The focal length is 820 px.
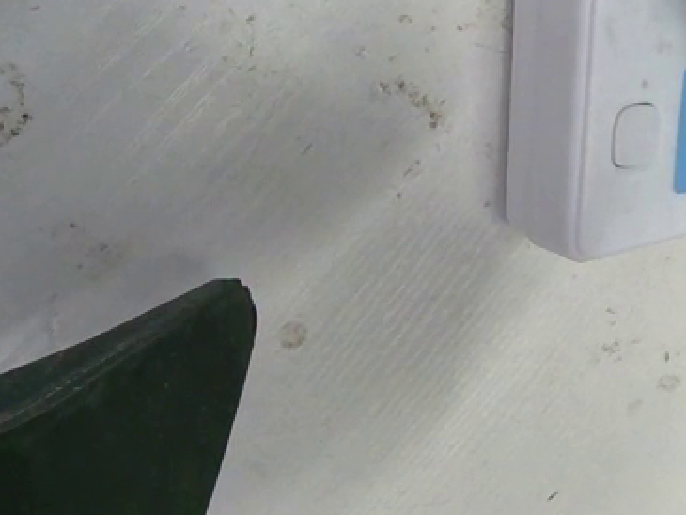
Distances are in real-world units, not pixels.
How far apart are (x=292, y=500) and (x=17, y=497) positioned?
130mm

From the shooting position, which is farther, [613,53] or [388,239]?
[388,239]

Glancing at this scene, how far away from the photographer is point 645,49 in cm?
17.5

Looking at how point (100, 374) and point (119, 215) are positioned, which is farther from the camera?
point (119, 215)

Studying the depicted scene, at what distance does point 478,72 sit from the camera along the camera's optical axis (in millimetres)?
194

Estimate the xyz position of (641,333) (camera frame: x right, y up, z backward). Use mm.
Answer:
(97, -25, -254)

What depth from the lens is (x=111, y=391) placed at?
10.7cm

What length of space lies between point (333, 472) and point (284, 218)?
0.071m

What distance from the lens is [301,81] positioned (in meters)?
0.177

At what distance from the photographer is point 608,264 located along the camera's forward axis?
23.7cm

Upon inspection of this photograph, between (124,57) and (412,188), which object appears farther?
(412,188)

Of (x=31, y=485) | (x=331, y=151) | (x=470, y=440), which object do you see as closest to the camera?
(x=31, y=485)

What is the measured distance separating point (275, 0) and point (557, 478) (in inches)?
6.84

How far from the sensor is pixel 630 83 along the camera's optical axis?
6.93 inches

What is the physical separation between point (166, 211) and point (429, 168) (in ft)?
0.202

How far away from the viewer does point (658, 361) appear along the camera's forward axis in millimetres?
263

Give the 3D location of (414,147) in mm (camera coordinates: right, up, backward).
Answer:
(17, 26, -194)

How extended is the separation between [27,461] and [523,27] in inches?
5.53

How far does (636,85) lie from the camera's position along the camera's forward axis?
17.7 centimetres

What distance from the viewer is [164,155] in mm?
170

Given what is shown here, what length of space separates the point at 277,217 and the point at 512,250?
0.069 m

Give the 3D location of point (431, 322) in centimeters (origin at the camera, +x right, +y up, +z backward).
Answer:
(2.4, -1.7, -21.4)

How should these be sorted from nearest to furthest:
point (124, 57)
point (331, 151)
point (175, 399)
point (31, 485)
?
point (31, 485) < point (175, 399) < point (124, 57) < point (331, 151)
